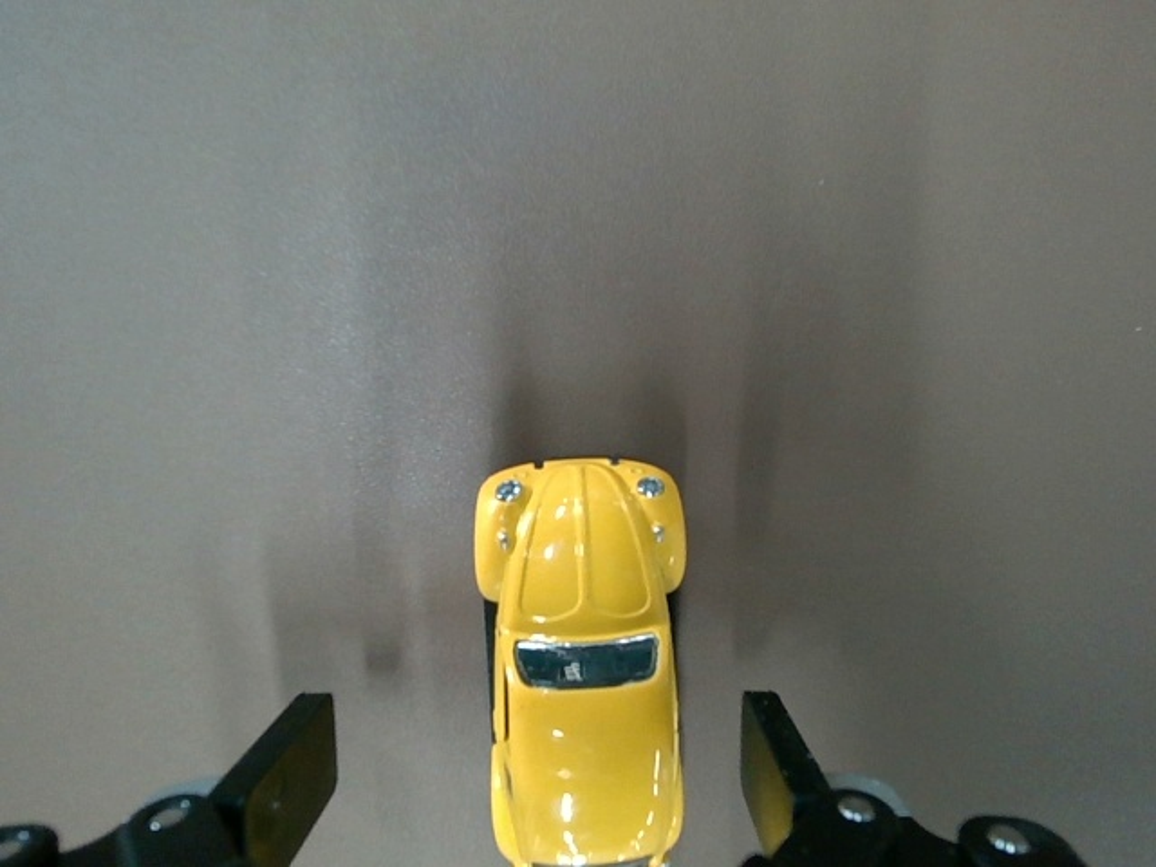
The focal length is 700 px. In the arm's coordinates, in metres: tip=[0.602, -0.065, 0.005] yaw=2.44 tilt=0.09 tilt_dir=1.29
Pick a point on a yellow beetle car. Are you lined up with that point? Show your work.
Yellow beetle car: at (580, 537)
Going straight down, the gripper lands at: (539, 706)
Offset right in the picture ≈ 0.010 m
Offset up in the picture ≈ 0.044 m
Picture right, in the arm's axes = (cos(yaw), sin(yaw)) = (cos(2.44), sin(2.44)) = (-0.764, 0.645)
Picture up, in the arm's axes = (-sin(yaw), cos(yaw)) = (-0.645, -0.764)
Move = offset right * picture right + offset up * picture up = 0.010 * (-0.764, 0.645) + 0.044 * (-0.645, -0.764) = (-0.036, -0.027) m
Goal = tip + move = (0.602, -0.065) + (-0.036, -0.027) = (0.566, -0.092) m
Distance to move = sqrt((-0.036)^2 + (-0.027)^2) = 0.045 m
Lined up (within 0.02 m)? 0.045 >= 0.02, so no
